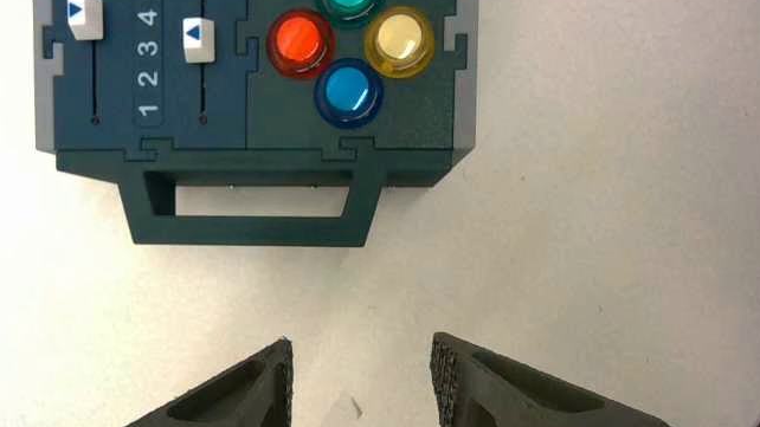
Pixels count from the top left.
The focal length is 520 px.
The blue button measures 0.03 m across.
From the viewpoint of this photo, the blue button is 0.23 m away.
